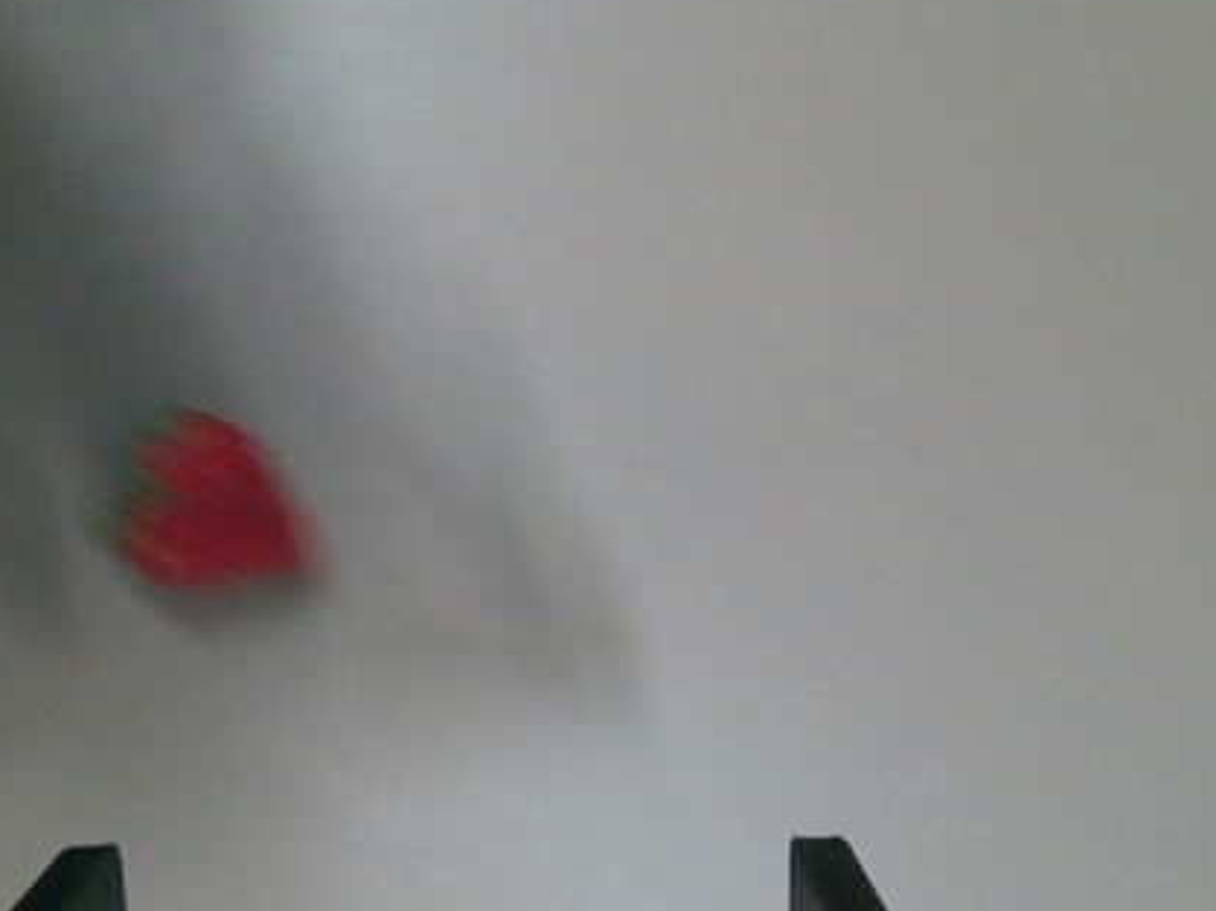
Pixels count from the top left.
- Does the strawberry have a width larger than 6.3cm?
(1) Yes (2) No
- (2)
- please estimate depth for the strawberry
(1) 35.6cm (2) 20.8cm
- (2)
